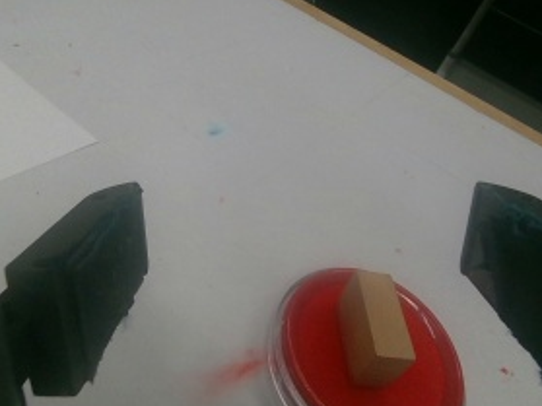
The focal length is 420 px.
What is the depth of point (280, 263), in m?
0.20
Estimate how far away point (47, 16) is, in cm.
30.2
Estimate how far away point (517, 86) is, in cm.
144.5
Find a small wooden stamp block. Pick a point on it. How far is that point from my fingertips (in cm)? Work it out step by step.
Where the fingertips would meet: pixel (304, 218), depth ≈ 11.2 cm
Small wooden stamp block: pixel (375, 327), depth ≈ 14.2 cm
Ahead = object depth - fingertip depth = 14.2 - 11.2 = 3.0 cm
Right of the fingertips ≈ 2.6 cm
Down from the fingertips ≈ 3.8 cm
Distance = √(ahead² + right² + down²) = √(3.0² + 2.6² + 3.8²) = 5.5 cm
